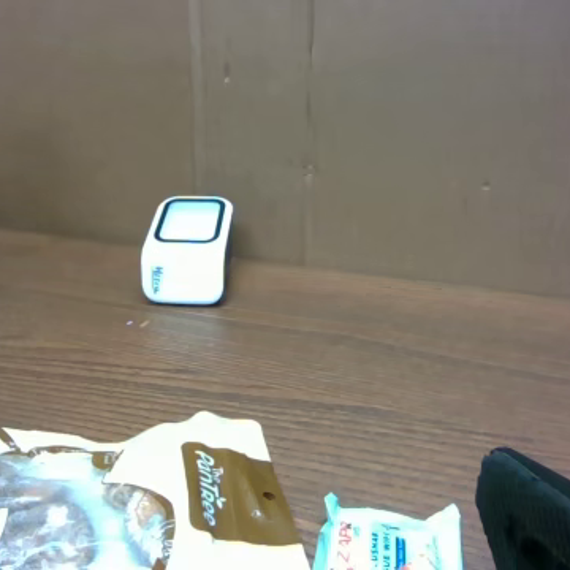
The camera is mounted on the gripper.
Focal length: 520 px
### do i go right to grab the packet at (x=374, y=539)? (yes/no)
Yes

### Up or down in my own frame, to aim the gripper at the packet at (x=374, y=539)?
Down

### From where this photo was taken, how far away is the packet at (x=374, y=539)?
10.2 in

